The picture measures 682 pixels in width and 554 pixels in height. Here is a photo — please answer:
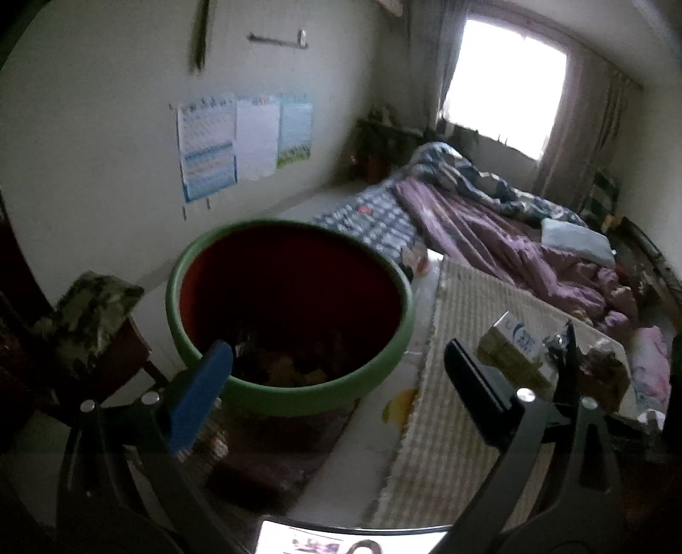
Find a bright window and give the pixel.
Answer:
(507, 81)

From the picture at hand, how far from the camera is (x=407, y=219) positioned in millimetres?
1262

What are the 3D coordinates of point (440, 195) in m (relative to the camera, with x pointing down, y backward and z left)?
(-0.420, -1.431, -0.590)

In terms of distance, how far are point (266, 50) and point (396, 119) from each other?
1851 mm

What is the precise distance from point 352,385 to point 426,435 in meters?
0.100

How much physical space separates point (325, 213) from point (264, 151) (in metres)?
0.875

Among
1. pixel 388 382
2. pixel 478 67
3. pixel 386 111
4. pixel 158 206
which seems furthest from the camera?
pixel 386 111

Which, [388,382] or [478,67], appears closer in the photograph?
[388,382]

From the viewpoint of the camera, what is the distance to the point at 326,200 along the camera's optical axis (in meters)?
2.349

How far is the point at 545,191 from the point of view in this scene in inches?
80.02

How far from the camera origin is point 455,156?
1.669 metres

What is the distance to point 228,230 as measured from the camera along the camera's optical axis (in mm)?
289

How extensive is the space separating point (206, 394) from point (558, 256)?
1.492 m

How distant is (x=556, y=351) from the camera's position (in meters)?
0.228

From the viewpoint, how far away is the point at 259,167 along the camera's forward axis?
1.664 m

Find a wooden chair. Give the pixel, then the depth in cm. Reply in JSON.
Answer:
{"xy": [126, 352], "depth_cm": 54.3}

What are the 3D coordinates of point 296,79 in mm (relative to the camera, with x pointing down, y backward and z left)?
(-1326, -1499, 311)

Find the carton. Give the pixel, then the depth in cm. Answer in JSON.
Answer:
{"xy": [516, 337], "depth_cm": 25.1}

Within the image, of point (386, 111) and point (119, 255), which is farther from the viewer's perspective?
point (386, 111)

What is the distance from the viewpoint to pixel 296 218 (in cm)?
204.0
